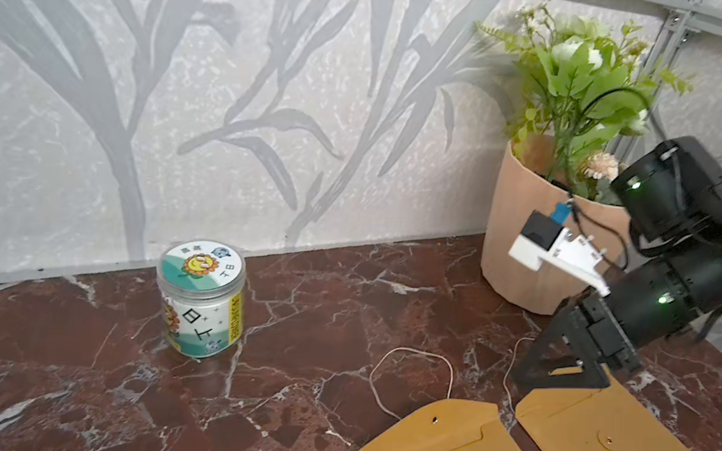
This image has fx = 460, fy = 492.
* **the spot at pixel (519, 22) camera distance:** 68.0 cm
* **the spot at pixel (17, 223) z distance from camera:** 54.5 cm
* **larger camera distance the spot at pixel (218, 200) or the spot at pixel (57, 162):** The spot at pixel (218, 200)
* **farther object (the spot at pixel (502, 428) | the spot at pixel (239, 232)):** The spot at pixel (239, 232)
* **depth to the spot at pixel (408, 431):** 42.4 cm
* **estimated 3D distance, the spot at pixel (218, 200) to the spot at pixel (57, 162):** 17.6 cm
